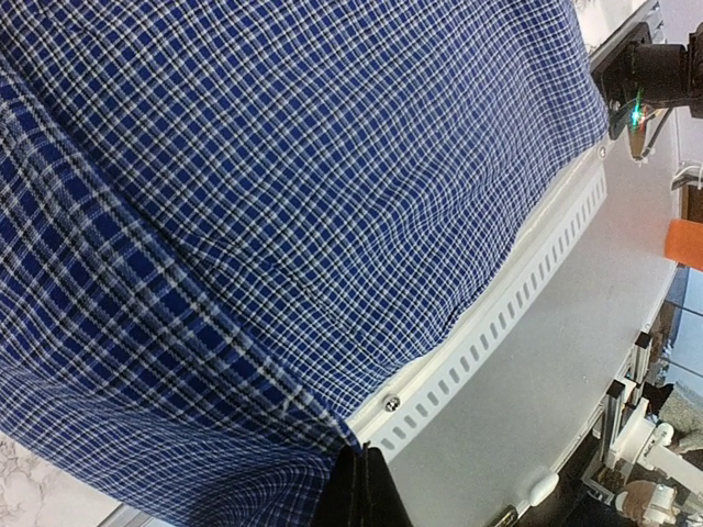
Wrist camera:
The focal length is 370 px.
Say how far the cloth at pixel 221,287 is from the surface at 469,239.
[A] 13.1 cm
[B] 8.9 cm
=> A
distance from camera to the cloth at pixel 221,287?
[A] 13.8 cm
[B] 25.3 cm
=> A
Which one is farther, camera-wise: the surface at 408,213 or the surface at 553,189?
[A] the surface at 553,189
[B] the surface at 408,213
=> A
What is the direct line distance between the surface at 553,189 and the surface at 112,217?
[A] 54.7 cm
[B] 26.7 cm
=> B
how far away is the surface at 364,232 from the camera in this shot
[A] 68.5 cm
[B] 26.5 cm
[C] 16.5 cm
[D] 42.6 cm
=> C
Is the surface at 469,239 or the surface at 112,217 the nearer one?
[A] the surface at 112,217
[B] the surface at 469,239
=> A
